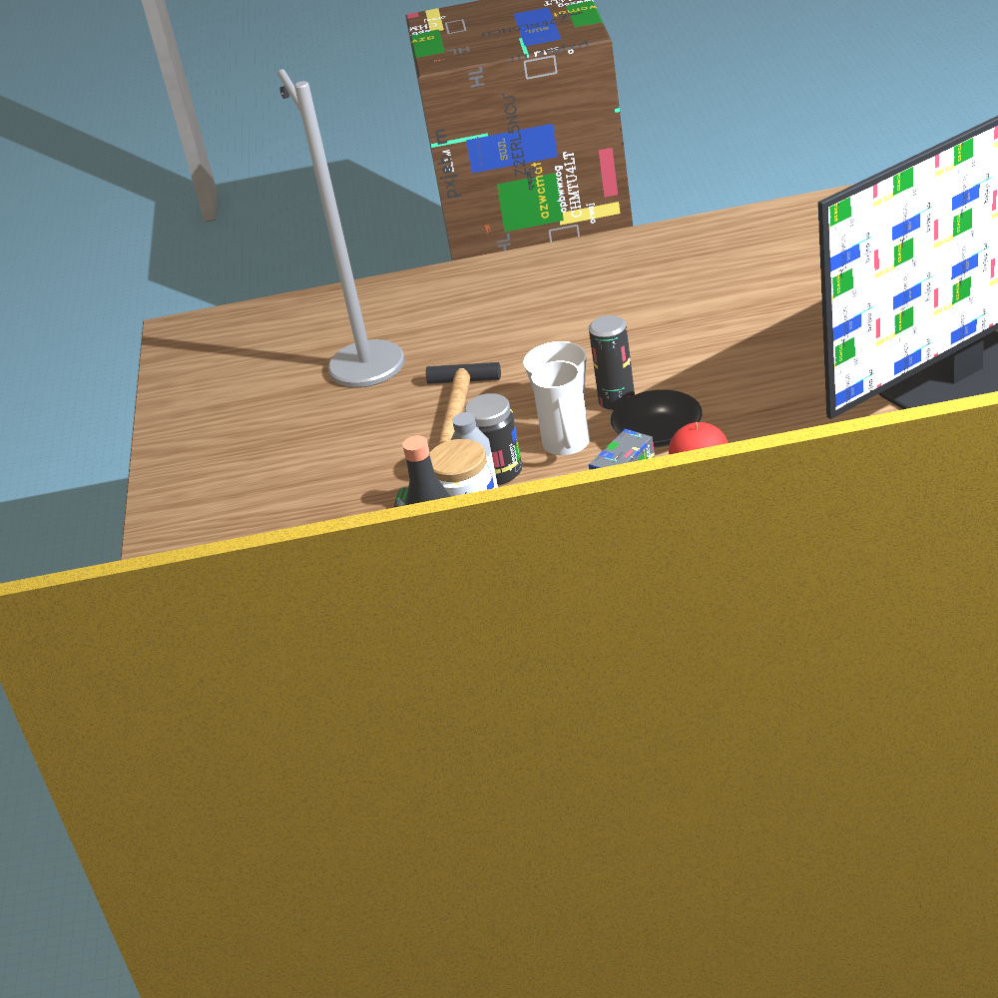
- Is the mug at column 560, row 407 at less than 4 m from the camera?
- yes
- Report the depth value at the point at column 633, row 401.
- approx. 2.44 m
- What depth would a depth sensor at the camera report for the bowl at column 656, row 414?
- approx. 2.44 m
- Where along the depth axis is the jar at column 498, row 433, counting from the camera?
- approx. 2.32 m
- From the camera, how far is the can at column 611, row 360?
- approx. 2.41 m
